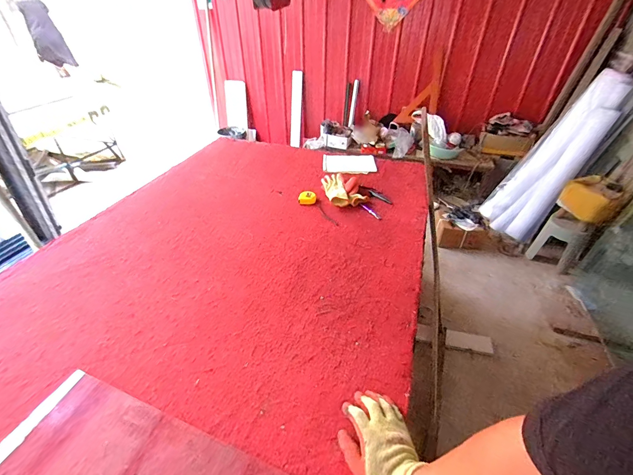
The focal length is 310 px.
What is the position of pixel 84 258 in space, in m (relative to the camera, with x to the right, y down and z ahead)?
(-0.765, 0.070, 1.003)

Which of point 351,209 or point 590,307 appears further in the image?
point 590,307

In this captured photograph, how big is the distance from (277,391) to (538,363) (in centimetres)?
167.9

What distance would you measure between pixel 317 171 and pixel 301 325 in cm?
83.7

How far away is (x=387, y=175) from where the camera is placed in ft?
4.67

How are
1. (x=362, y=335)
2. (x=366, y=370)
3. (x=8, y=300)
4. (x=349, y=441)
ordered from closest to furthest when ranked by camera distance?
(x=349, y=441) → (x=366, y=370) → (x=362, y=335) → (x=8, y=300)

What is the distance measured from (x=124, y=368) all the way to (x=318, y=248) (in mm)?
609

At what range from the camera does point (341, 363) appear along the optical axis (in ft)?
2.32

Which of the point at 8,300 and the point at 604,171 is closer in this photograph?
the point at 8,300

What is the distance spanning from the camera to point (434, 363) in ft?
5.12

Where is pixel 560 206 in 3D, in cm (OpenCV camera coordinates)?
(173.5, -21.8, 217.0)

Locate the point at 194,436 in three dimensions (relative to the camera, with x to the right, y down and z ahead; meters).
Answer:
(-0.235, 0.383, 0.589)

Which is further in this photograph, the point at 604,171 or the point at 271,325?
the point at 604,171

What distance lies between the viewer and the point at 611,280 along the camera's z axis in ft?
7.03

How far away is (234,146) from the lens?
1.68 meters

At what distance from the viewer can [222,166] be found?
1.50 metres

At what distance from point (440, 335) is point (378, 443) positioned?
1.25 m

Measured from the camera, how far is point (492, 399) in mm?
1458

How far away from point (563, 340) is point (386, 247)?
59.80 inches

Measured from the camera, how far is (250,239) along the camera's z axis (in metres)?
1.07

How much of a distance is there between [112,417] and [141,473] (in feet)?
0.44

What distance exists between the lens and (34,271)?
0.95 m

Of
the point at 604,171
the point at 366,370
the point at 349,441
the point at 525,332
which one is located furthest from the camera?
the point at 604,171
